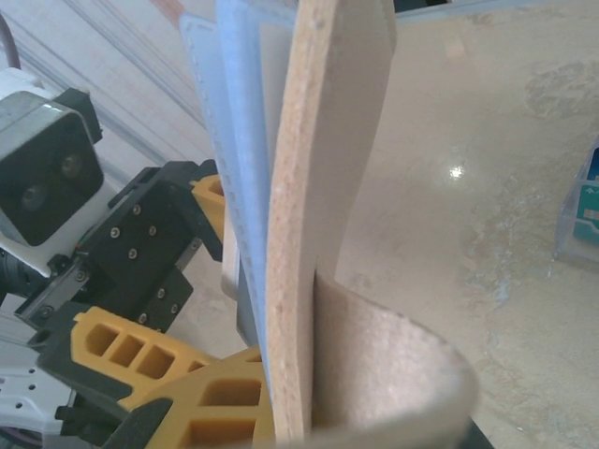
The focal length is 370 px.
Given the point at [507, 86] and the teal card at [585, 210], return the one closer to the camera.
the teal card at [585, 210]

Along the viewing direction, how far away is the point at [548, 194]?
roughly 14.2 in

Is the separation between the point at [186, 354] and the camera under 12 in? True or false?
true

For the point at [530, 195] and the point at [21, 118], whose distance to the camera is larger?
the point at [530, 195]

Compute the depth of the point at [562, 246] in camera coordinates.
roughly 12.8 in

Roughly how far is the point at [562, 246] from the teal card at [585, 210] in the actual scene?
roughly 1.6 in

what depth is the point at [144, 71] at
roughly 25.7 in

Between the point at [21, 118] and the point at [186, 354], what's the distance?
roughly 3.9 in

